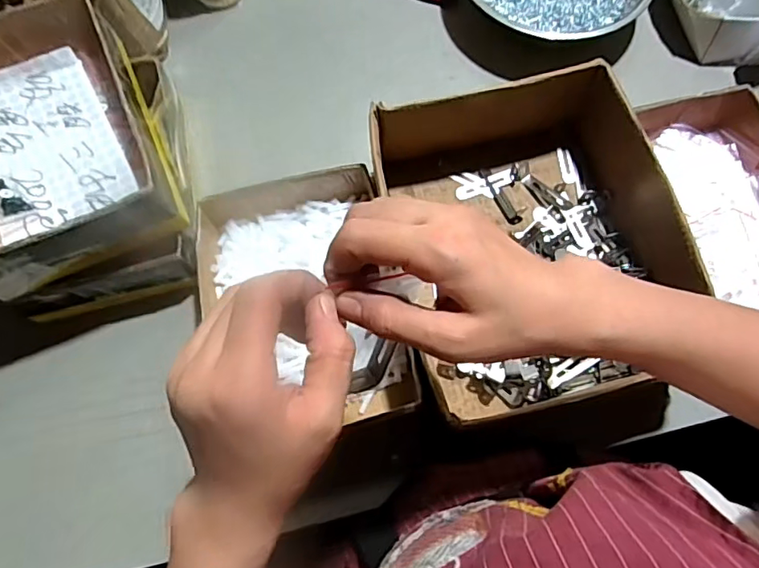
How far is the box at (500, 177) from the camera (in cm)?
54.5
